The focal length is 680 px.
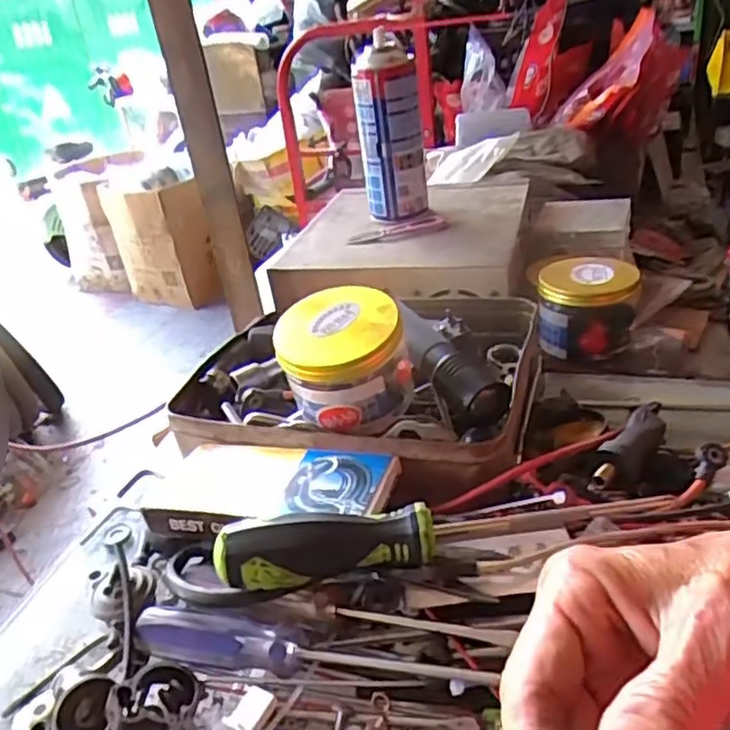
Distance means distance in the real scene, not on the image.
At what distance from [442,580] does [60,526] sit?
2024mm

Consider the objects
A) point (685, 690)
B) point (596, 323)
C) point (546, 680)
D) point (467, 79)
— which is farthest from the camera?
point (467, 79)

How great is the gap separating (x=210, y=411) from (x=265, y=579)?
203 mm

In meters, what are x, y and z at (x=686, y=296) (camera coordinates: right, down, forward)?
(0.401, -0.085, 0.846)

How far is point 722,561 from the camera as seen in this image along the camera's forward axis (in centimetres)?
20.6

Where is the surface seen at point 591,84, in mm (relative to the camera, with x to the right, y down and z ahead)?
(353, -438, 1057)

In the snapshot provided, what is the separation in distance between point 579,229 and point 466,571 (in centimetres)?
49.0

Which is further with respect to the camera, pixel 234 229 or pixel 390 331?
pixel 234 229

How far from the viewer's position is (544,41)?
1.109 meters

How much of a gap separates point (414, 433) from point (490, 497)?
0.196 ft

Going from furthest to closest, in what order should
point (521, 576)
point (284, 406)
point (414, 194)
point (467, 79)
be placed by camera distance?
point (467, 79)
point (414, 194)
point (284, 406)
point (521, 576)

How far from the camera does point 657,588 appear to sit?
0.209 m

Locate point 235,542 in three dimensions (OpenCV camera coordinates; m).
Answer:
(-0.062, 0.086, 0.327)

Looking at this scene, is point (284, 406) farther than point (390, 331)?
Yes

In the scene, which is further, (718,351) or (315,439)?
(718,351)

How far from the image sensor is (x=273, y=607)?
1.155 ft

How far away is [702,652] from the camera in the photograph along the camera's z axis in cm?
18.0

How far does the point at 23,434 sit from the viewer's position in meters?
2.546

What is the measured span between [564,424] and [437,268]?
0.663 ft

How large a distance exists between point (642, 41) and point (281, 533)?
1.043 meters

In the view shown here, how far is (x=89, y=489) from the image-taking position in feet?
7.212

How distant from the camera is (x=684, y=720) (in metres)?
0.171

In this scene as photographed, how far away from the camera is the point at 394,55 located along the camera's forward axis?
652 mm
